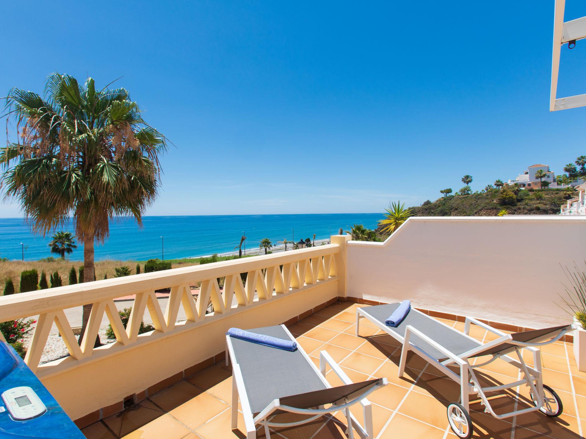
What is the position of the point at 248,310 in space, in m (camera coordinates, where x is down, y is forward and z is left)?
(1.12, 3.36, 0.55)

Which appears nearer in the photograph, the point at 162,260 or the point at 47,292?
the point at 47,292

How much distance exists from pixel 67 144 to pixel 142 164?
1653mm

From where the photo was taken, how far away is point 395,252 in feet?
15.1

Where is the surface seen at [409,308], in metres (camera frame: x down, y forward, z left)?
(1.09, 3.30, -1.41)

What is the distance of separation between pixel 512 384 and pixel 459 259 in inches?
89.2

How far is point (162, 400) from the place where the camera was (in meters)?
2.36

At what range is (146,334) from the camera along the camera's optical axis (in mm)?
2502

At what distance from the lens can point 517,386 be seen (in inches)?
99.0

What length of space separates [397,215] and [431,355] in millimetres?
10254

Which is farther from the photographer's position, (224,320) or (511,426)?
(224,320)

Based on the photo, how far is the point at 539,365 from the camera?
7.03ft

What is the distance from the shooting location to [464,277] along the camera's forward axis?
4090 millimetres

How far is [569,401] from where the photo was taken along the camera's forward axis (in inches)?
92.2

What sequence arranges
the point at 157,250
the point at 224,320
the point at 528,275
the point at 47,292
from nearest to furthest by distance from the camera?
1. the point at 47,292
2. the point at 224,320
3. the point at 528,275
4. the point at 157,250

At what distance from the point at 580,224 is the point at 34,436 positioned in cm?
498

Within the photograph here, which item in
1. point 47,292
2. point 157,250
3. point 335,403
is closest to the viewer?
point 335,403

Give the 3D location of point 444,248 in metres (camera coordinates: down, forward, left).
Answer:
(0.45, 4.22, -2.34)

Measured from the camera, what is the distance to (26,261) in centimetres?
4022

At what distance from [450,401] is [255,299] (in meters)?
2.31

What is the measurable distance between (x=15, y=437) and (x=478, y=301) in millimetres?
4841

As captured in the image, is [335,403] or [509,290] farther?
[509,290]

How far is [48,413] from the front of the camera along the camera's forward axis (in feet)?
2.18
